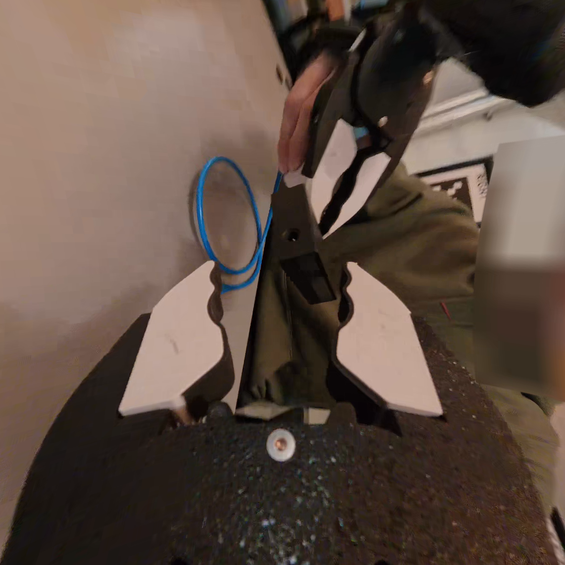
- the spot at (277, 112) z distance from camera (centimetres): 52.3
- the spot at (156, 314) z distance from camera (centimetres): 8.8
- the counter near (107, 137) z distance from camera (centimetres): 19.4
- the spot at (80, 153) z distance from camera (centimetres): 17.6
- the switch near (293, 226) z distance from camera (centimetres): 13.9
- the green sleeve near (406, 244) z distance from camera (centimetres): 41.9
